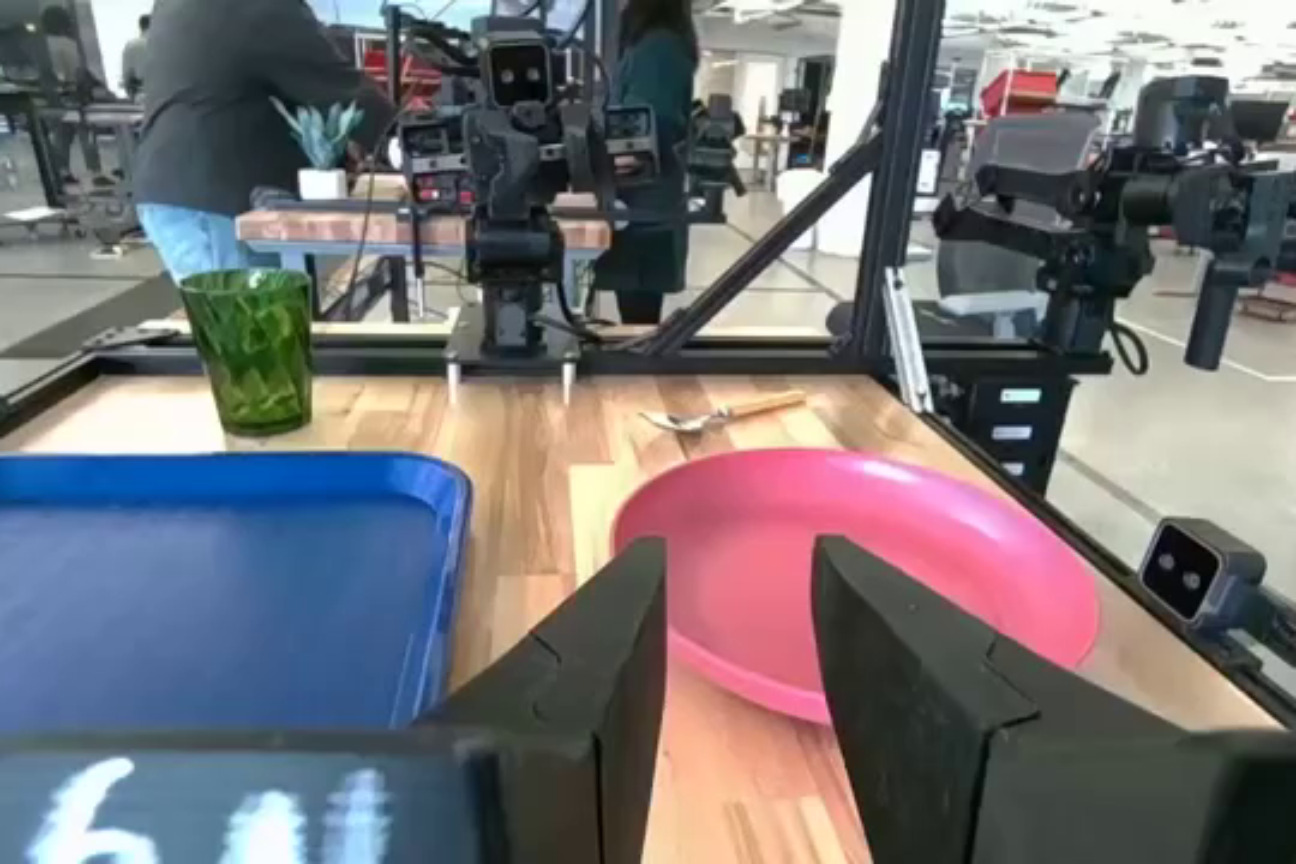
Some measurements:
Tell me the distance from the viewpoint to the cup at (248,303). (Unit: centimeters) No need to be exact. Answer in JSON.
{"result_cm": 56}
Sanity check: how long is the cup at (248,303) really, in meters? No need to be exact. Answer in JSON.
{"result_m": 0.13}
